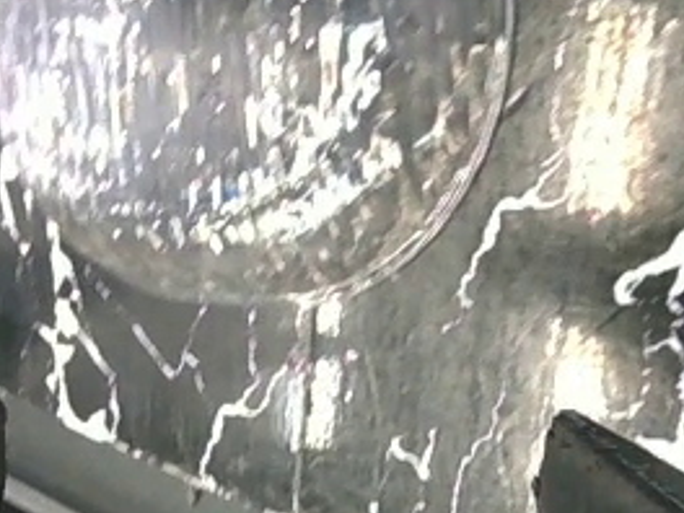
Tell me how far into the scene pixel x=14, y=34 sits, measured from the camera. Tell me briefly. The estimated depth of pixel x=14, y=34 from the camera is 259 mm.
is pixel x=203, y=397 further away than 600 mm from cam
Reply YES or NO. NO
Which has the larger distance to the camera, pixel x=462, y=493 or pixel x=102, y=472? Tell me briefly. In this photo, of pixel x=462, y=493 and pixel x=102, y=472, the more distant one is pixel x=102, y=472.
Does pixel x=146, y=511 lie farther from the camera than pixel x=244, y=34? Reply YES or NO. YES
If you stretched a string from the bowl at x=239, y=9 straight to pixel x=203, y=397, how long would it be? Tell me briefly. The segment joining the bowl at x=239, y=9 and pixel x=203, y=397 has a length of 90 mm.
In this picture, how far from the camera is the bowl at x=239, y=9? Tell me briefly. The camera is separated from the bowl at x=239, y=9 by 214 mm.
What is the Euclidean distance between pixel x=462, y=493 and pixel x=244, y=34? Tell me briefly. Going straight from pixel x=462, y=493 to pixel x=244, y=34 covers 104 mm.
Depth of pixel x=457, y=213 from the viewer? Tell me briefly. Pixel x=457, y=213 is at a depth of 191 mm.
